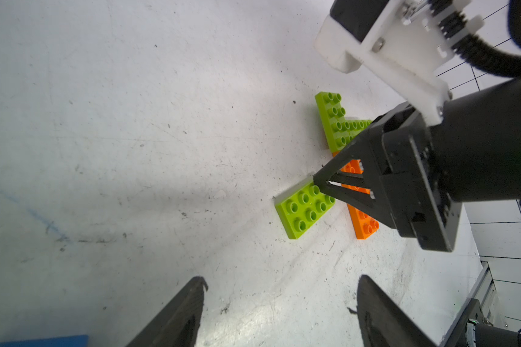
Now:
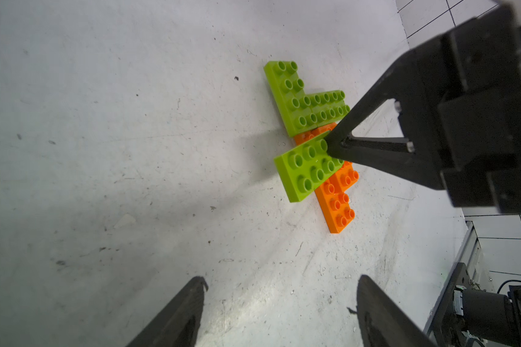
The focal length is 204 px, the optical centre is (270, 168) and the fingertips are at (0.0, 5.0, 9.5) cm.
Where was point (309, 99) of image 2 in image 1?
[348, 124]
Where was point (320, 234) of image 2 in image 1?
[348, 237]
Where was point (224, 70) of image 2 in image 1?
[286, 95]
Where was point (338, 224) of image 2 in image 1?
[365, 231]
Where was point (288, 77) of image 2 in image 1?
[334, 105]
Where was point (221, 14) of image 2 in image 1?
[286, 53]
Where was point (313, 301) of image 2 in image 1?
[341, 292]
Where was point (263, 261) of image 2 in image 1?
[306, 248]
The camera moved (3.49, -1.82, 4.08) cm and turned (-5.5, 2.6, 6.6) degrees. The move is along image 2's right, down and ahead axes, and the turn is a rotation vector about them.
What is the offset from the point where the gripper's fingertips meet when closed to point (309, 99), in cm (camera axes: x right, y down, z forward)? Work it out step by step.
In image 1: (348, 124)
Lens distortion: small
Without the rotation = (348, 124) rotated by (5.5, -2.6, -6.6) degrees = (333, 96)
Disparity in x = 333 - 309 = 24 px
Pixels from centre = 333 - 270 = 63 px
Depth = (focal length * move right - pixels from centre * move ahead) / disparity = (204 * 3.49 - 63 * 4.08) / 24 = (711.96 - 257.04) / 24 = 454.92 / 24 = 19.0 cm
Right of the camera ≈ 3.6 cm
Down from the camera ≈ -5.9 cm
From the fingertips = (right, down, depth) - fingertips = (3.6, -5.9, 19.0) - (0.0, 5.0, 9.5) = (3.6, -10.9, 9.5) cm
If I closed now, would that point be between the fingertips? no
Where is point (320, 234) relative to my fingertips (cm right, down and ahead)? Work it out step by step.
In image 1: (348, 237)
Lens distortion: small
Without the rotation = (348, 237) rotated by (5.5, -2.6, -6.6) degrees = (342, 206)
Disparity in y = 206 - 234 = -28 px
Pixels from centre = 206 - 168 = 38 px
Depth = (focal length * move down - pixels from centre * move ahead) / disparity = (204 * (-1.82) - 38 * 4.08) / (-28) = (-371.28 - 155.04) / (-28) = -526.32 / (-28) = 18.8 cm
Right of the camera ≈ 4.5 cm
Down from the camera ≈ 5.7 cm
From the fingertips = (right, down, depth) - fingertips = (4.5, 5.7, 18.8) - (0.0, 5.0, 9.5) = (4.5, 0.7, 9.3) cm
If I closed now, would that point be between the fingertips? no
